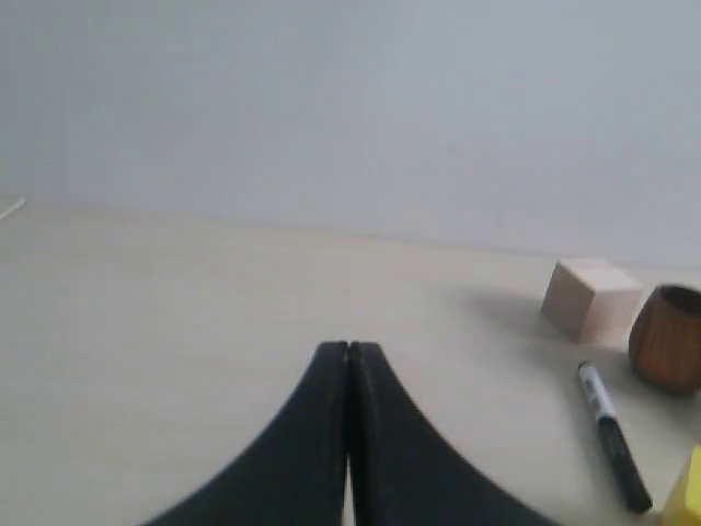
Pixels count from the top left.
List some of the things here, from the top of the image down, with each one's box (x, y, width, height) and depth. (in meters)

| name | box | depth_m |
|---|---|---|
| brown wooden cup | [629, 285, 72, 111] | 0.466 |
| black and silver marker | [578, 362, 74, 152] | 0.391 |

